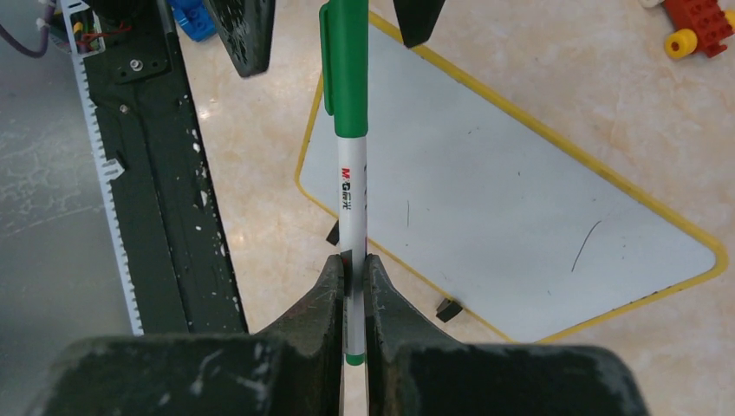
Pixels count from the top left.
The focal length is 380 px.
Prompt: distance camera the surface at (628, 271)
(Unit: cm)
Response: 26.4cm

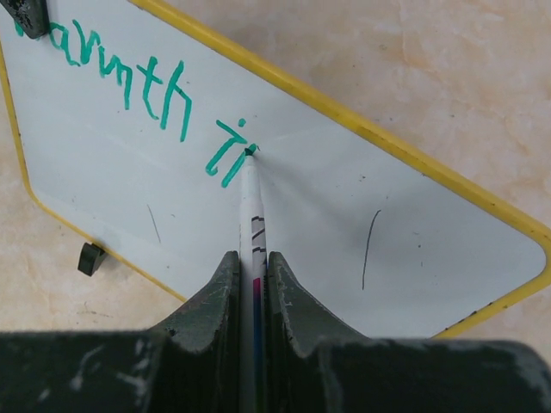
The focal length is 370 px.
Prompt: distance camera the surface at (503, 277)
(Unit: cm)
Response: 16.2cm

